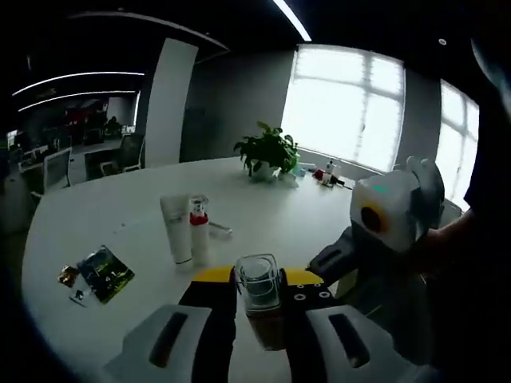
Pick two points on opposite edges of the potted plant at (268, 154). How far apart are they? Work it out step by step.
Real span ≈ 33.9 cm
Endpoints: (249, 135), (287, 172)
Span in the image = sqrt((287 - 249)^2 + (172 - 135)^2) = 53 px
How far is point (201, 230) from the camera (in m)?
0.327
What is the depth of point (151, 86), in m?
1.907
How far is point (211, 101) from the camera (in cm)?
302.0
